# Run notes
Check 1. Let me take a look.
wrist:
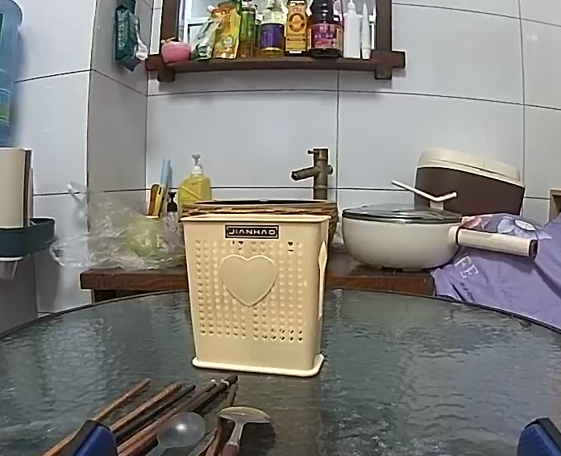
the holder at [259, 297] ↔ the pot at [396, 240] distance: 62 centimetres
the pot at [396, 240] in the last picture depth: 104 centimetres
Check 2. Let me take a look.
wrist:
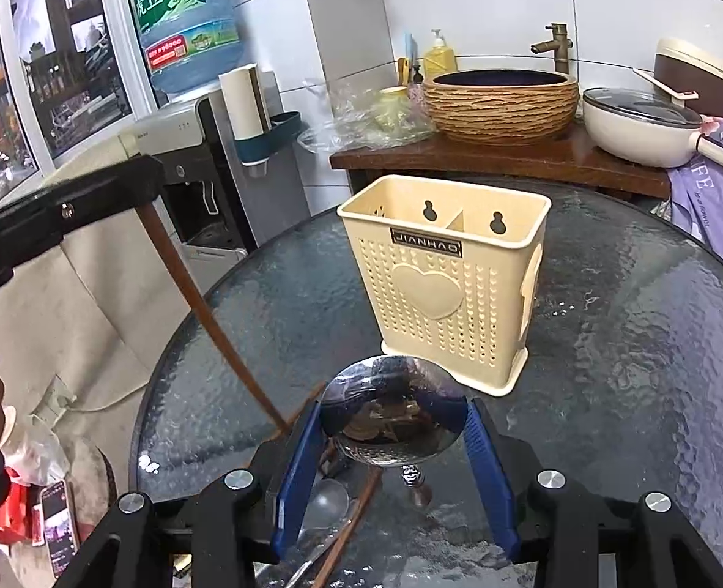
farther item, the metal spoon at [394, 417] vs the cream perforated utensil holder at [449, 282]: the cream perforated utensil holder
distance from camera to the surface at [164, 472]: 31 centimetres
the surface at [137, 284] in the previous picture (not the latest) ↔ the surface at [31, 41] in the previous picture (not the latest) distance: 70 centimetres
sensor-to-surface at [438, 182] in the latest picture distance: 29 centimetres
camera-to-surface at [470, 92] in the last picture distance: 67 centimetres
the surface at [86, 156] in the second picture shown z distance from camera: 78 centimetres
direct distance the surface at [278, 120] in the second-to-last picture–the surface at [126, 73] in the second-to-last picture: 48 centimetres
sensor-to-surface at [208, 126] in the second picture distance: 75 centimetres
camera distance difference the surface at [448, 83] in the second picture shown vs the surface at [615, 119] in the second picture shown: 32 centimetres
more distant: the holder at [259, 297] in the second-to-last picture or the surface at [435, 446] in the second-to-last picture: the holder at [259, 297] in the second-to-last picture
